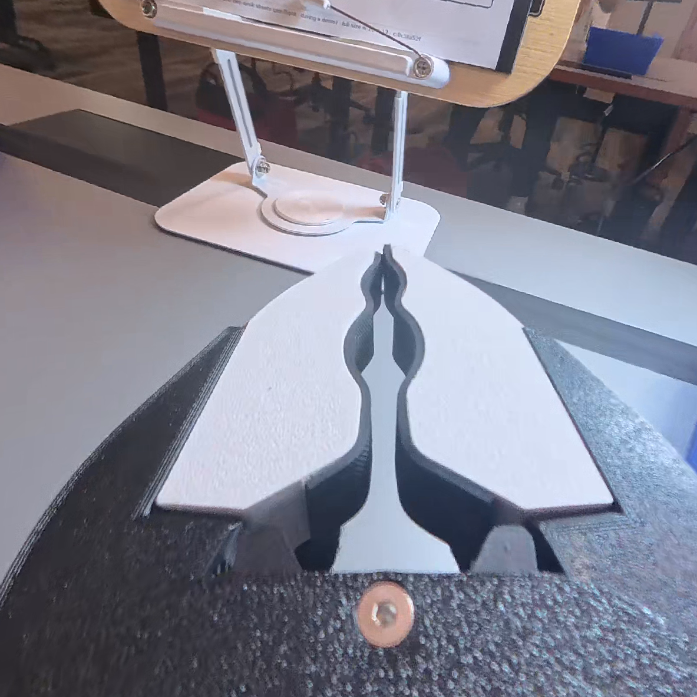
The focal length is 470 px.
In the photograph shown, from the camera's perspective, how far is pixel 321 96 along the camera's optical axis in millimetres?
2541

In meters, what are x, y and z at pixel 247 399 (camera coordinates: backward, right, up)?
(-0.084, -0.017, -0.008)

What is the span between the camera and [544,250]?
16.84 inches

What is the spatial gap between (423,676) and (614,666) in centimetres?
1.9

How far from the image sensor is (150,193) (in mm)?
439

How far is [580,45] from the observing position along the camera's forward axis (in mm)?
1487

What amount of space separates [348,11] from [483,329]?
0.275 meters

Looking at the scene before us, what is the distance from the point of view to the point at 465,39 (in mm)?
257

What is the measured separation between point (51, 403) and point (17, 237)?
18.0cm

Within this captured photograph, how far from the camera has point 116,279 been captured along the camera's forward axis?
0.344m

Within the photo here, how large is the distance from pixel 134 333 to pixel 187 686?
286 millimetres

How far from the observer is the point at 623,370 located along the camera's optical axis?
1.047 feet

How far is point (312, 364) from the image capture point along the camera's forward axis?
89 millimetres

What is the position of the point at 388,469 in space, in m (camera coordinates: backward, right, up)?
(-0.253, 0.021, -0.060)

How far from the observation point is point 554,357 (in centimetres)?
8.7

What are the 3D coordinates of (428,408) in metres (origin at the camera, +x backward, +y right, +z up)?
(-0.080, 0.013, -0.009)
